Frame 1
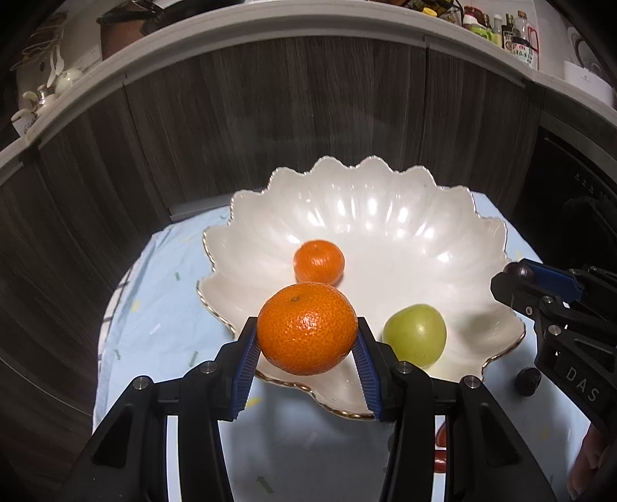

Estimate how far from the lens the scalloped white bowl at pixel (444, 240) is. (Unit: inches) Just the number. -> 9.4
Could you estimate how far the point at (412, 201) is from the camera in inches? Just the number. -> 10.4
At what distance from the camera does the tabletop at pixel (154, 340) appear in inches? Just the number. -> 7.5
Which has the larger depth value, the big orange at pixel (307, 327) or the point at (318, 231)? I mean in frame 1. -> point at (318, 231)
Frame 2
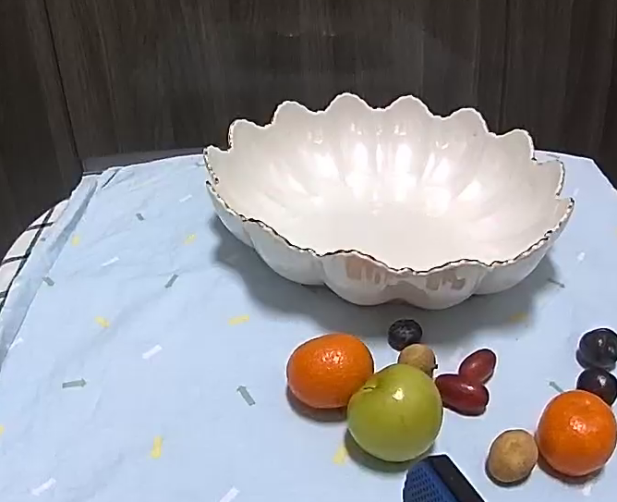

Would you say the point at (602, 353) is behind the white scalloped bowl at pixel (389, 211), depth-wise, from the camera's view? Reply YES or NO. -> NO
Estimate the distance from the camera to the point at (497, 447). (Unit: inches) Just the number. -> 10.4
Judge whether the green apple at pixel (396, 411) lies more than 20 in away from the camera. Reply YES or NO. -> NO
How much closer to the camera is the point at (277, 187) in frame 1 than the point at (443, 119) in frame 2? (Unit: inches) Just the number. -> 10.6
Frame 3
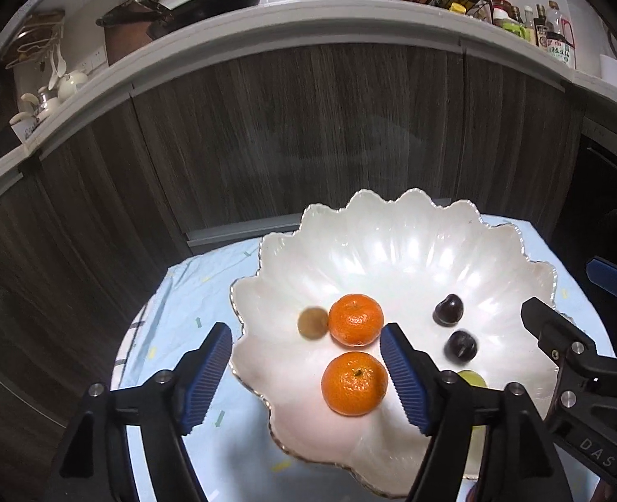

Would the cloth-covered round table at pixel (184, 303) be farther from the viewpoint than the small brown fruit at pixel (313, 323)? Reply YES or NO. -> YES
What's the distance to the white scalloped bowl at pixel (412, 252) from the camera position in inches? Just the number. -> 10.5
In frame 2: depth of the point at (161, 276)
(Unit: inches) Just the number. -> 15.9
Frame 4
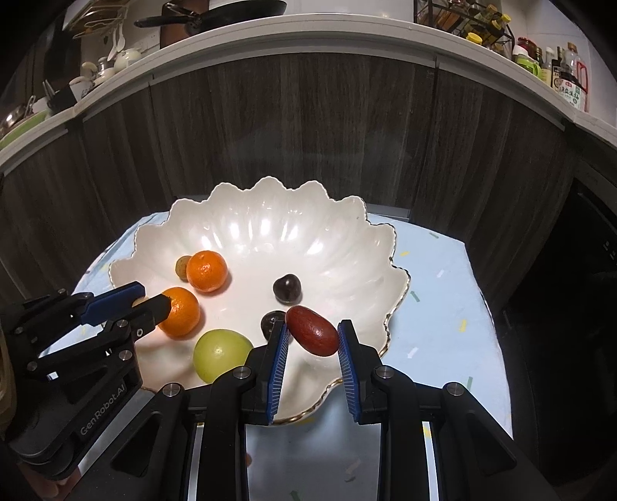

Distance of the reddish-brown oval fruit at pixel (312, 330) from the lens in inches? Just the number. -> 4.2
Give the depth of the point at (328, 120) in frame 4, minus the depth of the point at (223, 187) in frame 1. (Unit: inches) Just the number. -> -3.4
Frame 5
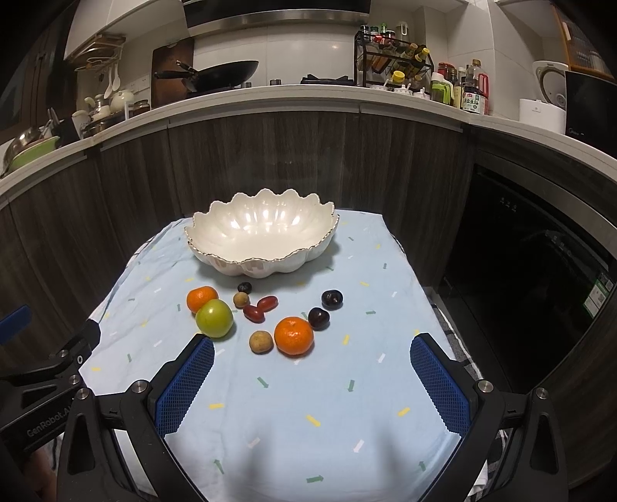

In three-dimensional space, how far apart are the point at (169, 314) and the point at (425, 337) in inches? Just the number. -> 13.3
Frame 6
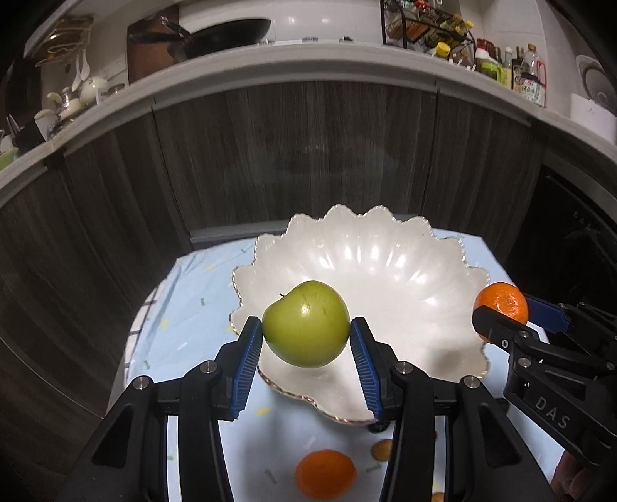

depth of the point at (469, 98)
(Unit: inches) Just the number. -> 13.3
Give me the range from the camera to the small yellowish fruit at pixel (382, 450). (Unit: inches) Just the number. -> 5.7
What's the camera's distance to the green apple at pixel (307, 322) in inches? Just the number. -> 4.1
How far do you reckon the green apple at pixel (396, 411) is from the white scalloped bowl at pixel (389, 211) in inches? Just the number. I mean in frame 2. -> 10.2
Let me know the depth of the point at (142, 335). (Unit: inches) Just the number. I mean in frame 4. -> 4.3
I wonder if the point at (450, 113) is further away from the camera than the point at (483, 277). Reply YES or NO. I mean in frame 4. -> NO
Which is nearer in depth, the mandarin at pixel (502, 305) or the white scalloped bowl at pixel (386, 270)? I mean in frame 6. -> mandarin
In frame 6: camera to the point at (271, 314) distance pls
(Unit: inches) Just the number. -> 4.3
